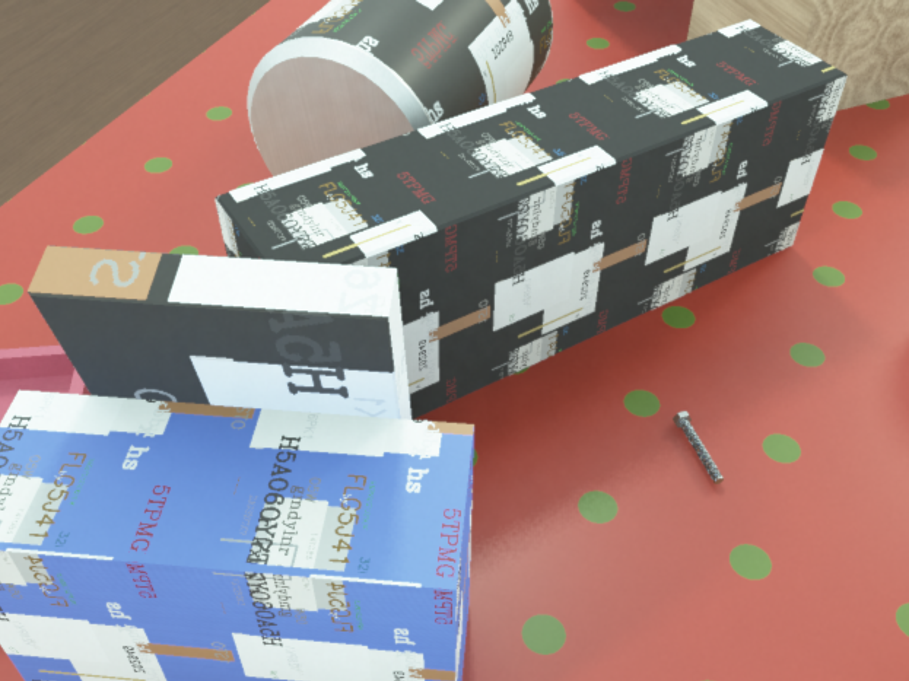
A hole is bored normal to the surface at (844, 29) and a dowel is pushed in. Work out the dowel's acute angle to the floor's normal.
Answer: 90 deg
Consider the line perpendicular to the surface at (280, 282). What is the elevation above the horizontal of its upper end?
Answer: 79 deg
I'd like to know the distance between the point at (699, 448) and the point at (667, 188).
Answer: 7.6 cm
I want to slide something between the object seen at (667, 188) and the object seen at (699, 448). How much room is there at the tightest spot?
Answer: 4.1 cm
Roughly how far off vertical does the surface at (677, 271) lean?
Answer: 0 deg
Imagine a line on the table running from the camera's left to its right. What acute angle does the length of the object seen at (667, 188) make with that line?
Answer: 32 deg
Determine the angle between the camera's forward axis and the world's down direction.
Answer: 45 deg
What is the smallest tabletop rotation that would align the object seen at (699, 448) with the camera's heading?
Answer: 17 deg
